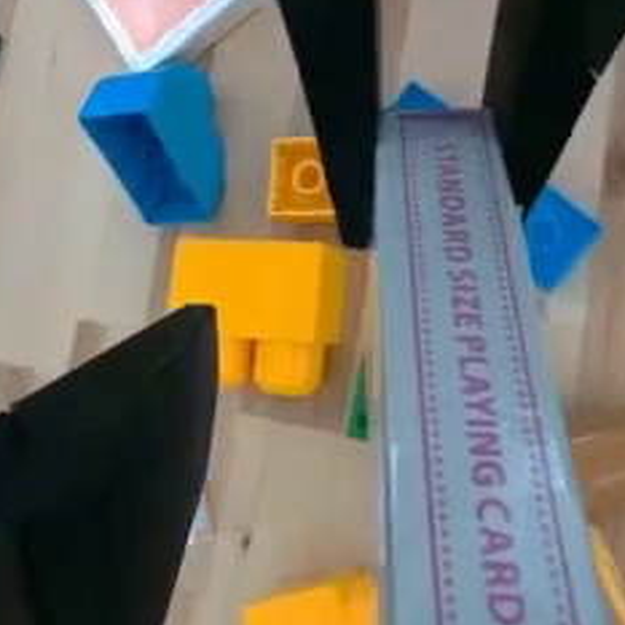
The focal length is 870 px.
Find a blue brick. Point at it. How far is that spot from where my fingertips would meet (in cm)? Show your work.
Where the fingertips would meet: pixel (442, 344), depth ≈ 10.9 cm
Blue brick: pixel (146, 114), depth ≈ 33.1 cm
Forward = object depth − fingertip depth = 33.1 − 10.9 = 22.2 cm
Right of the fingertips ≈ -9.1 cm
Down from the fingertips ≈ -5.0 cm
Straight-line distance = √(forward² + right² + down²) = √(22.2² + (-9.1)² + (-5.0)²) = 24.5 cm
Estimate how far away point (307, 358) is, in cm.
33.4
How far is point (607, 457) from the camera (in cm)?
28.7
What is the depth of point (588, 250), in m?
0.331
